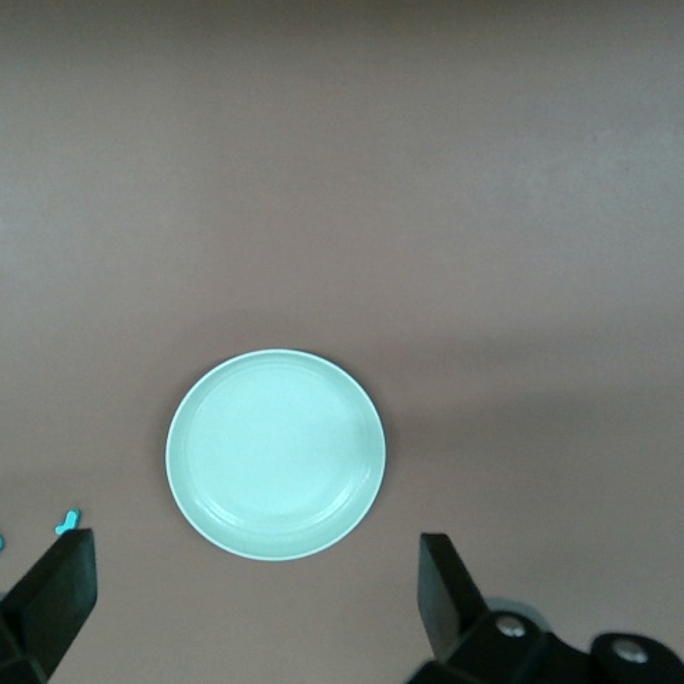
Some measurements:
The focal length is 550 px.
- Estimate the green plate at (275, 453)'s real width, not how big it looks in the image. Round it. Spell it out.
- Twenty centimetres
